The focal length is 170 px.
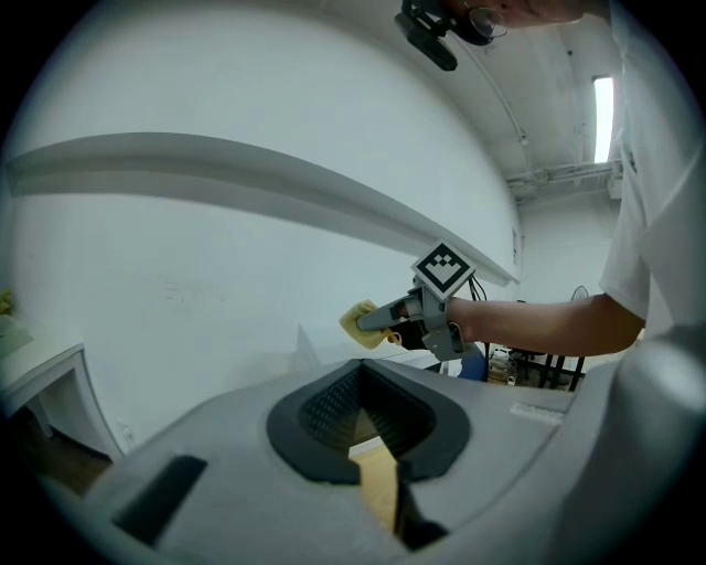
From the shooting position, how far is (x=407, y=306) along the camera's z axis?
0.247 m

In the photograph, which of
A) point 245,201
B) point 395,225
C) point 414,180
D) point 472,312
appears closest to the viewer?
point 472,312

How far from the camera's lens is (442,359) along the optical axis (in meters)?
0.233

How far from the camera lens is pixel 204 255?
0.440m

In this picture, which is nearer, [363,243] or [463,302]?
[463,302]

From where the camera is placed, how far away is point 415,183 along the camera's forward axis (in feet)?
2.417

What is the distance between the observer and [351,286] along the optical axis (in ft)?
2.473

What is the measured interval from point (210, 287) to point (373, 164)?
765mm

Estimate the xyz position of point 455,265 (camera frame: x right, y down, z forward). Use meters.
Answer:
(0.144, -0.026, 0.217)

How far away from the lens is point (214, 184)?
434 mm

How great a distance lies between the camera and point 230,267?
489mm

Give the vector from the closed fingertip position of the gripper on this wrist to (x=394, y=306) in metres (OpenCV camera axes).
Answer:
(0.054, -0.018, 0.144)

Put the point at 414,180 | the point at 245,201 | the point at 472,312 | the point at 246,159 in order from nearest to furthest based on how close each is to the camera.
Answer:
the point at 472,312, the point at 246,159, the point at 245,201, the point at 414,180

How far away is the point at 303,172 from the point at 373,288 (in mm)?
591

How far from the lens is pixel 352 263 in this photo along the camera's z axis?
75.4 centimetres

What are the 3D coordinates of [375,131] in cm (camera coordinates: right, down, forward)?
(9.7, -69.4, 59.9)

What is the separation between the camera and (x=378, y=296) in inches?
33.27

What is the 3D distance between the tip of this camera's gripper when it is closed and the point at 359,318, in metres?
0.171

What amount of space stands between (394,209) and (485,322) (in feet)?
2.262

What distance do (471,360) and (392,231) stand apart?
1.075m

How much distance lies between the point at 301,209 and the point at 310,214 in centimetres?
4.2

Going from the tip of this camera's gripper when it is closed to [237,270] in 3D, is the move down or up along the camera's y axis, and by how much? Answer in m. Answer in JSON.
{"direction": "up", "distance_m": 0.097}

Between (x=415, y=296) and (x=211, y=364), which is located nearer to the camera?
(x=415, y=296)

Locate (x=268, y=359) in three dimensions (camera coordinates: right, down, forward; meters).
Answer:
(-0.326, 0.288, 0.560)

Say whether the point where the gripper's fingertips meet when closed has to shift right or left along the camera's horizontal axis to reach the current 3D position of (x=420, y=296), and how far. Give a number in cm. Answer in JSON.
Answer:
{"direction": "right", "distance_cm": 9.3}

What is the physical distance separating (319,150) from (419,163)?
0.594 metres

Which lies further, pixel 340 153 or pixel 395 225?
pixel 395 225
